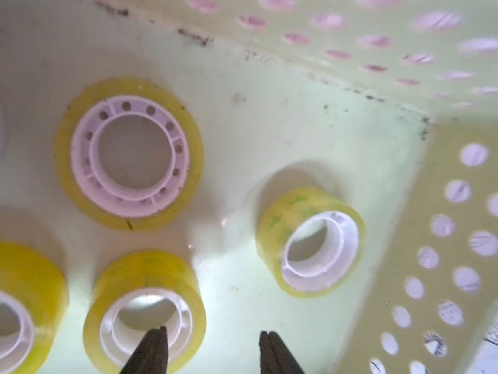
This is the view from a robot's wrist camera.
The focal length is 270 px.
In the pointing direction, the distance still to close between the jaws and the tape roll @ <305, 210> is 3.2 centimetres.
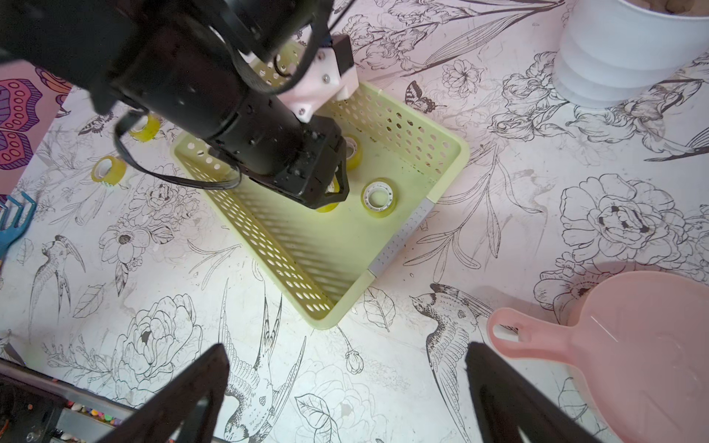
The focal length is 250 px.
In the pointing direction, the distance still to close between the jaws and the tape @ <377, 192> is 23.5 centimetres.
